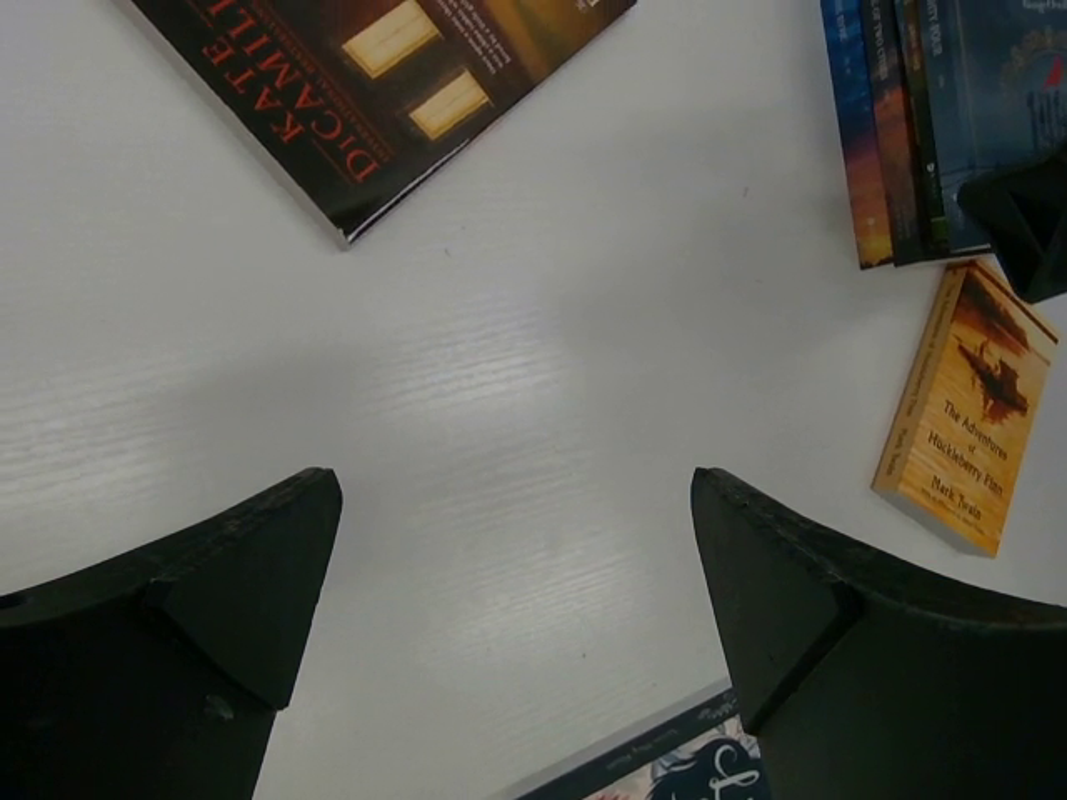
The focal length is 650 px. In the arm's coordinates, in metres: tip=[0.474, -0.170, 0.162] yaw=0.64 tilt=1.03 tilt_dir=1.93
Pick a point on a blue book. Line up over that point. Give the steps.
Blue book: at (994, 54)
Spot straight below the gripper: (386, 471)
Error right in the picture ≈ 0.296 m
Error up in the picture ≈ 0.213 m
Picture right, in the arm's axes = (cos(yaw), sin(yaw)) = (cos(0.64), sin(0.64)) = (0.802, 0.597)
Picture up, in the arm's axes = (-sin(yaw), cos(yaw)) = (-0.597, 0.802)
Move = error right × picture right + error up × picture up = 0.296 × (0.802, 0.597) + 0.213 × (-0.597, 0.802) = (0.110, 0.348) m
Target = tip + move = (0.474, -0.170) + (0.110, 0.348) = (0.584, 0.178) m
Length of the move = √(0.110² + 0.348²) = 0.365 m
Lined up to begin with (within 0.02 m)? 0.365 ≥ 0.02, so no
